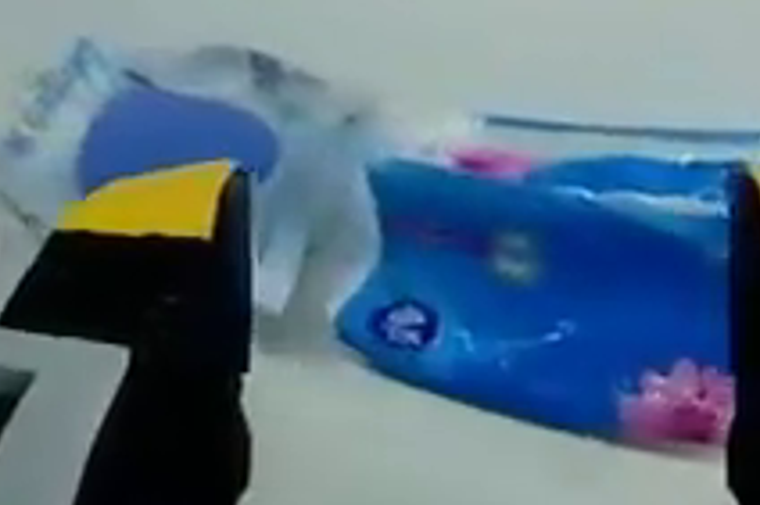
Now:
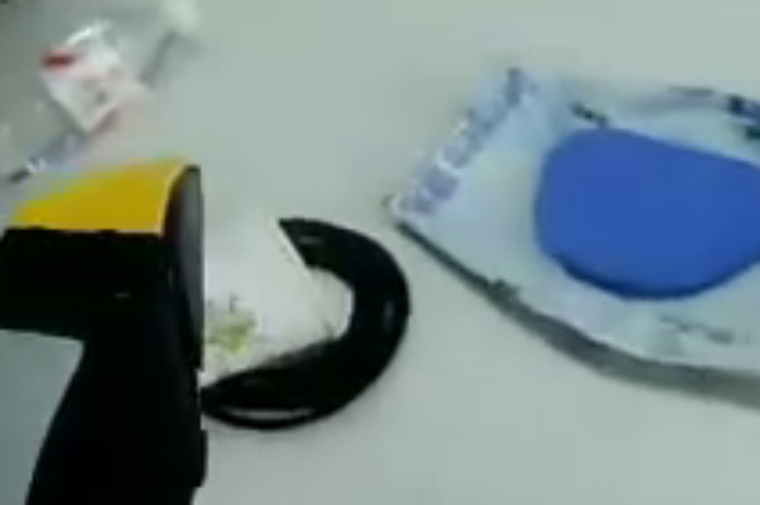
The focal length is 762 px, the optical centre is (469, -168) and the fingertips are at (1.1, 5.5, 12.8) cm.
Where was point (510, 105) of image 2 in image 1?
[78, 73]
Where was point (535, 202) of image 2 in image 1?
[80, 155]
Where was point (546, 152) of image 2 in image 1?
[95, 111]
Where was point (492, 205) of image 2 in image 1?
[53, 160]
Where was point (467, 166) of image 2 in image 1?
[42, 128]
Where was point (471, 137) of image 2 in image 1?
[45, 103]
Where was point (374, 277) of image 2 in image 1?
out of view
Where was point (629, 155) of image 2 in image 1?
[157, 110]
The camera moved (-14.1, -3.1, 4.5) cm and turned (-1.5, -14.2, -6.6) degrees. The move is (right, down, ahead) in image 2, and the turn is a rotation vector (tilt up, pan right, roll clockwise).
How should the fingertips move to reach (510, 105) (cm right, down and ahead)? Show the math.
Match in image 1: (78, 73)
Lens distortion: too large to triangulate
Estimated depth ≈ 33.4 cm
Right of the camera ≈ 1.9 cm
Down from the camera ≈ 12.6 cm
From the fingertips = (right, down, depth) - fingertips = (1.9, 12.6, 33.4) - (1.1, 5.5, 12.8) = (0.8, 7.1, 20.6) cm
Between the fingers? no
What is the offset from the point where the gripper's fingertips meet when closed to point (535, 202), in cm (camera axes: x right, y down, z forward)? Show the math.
Match in image 1: (80, 155)
Lens distortion: too large to triangulate
Estimated depth ≈ 28.4 cm
Right of the camera ≈ 2.7 cm
Down from the camera ≈ 15.1 cm
From the fingertips = (right, down, depth) - fingertips = (2.7, 15.1, 28.4) - (1.1, 5.5, 12.8) = (1.6, 9.6, 15.6) cm
Between the fingers? no
